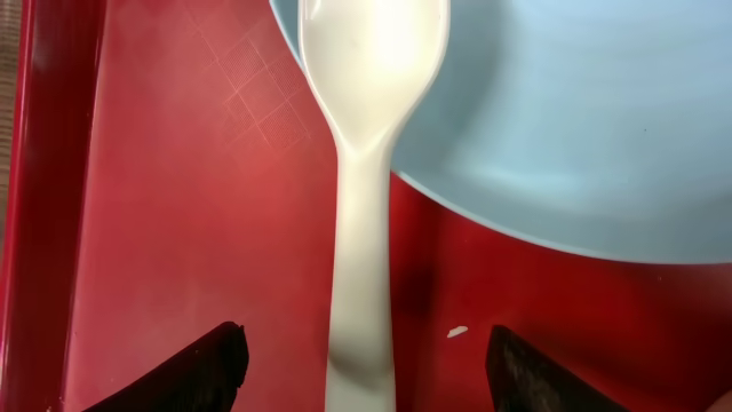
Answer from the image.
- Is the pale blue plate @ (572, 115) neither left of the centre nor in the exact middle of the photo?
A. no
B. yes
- B
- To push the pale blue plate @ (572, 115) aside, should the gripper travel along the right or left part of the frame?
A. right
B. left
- A
